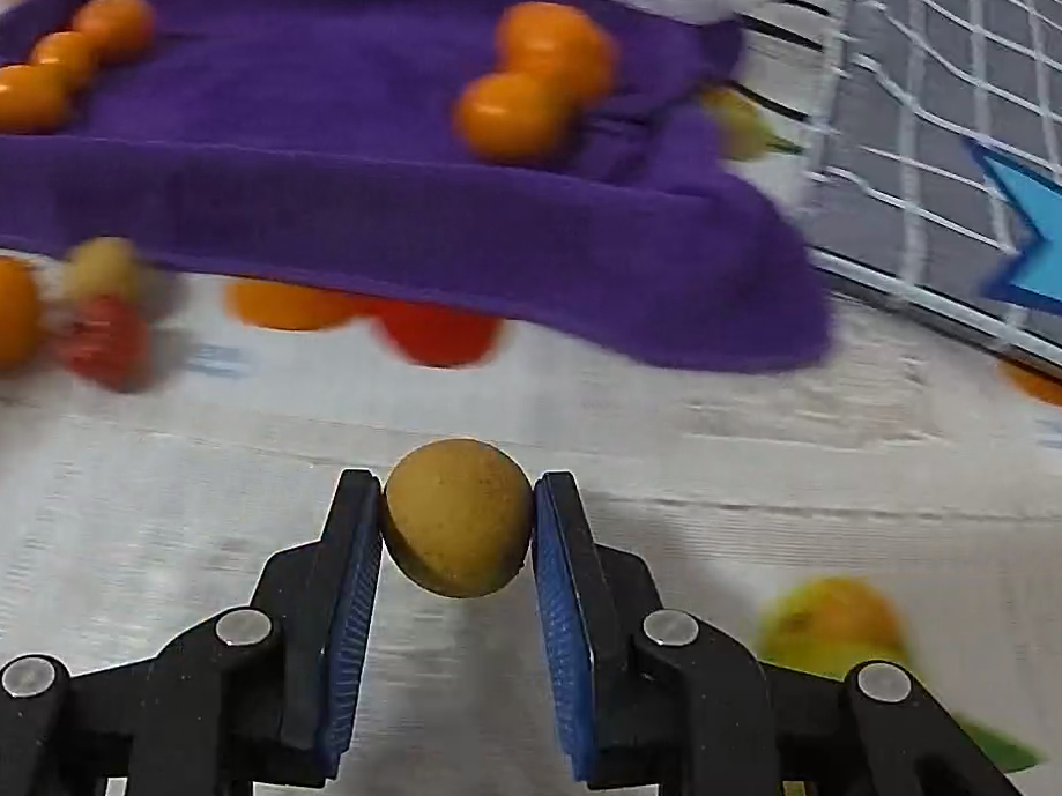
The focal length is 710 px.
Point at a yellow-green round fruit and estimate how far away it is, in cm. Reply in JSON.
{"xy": [458, 503], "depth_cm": 10.9}
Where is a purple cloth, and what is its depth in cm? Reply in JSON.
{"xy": [374, 49], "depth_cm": 31.2}
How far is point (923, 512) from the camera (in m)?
0.145
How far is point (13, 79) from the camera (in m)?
0.251
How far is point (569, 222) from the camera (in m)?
0.177
